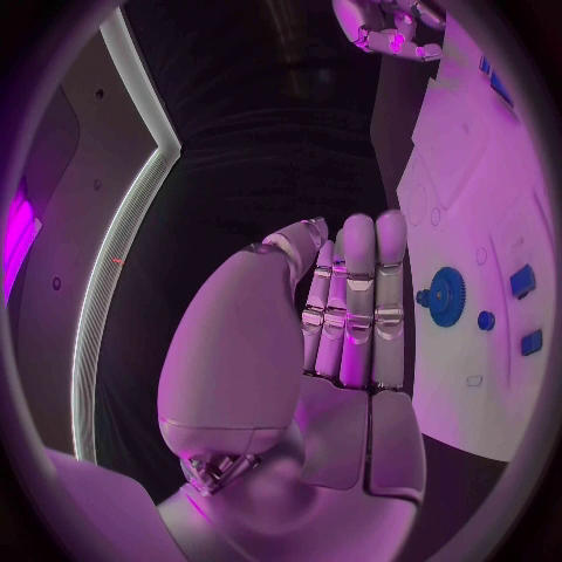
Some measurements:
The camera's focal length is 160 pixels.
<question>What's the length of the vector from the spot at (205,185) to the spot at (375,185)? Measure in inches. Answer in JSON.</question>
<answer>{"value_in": 45.4}</answer>
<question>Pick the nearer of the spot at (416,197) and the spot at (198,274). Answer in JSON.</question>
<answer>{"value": "spot at (416,197)"}</answer>
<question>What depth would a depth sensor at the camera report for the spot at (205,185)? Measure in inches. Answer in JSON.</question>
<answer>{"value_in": 40.6}</answer>
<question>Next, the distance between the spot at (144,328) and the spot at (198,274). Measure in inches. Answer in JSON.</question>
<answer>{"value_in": 18.8}</answer>
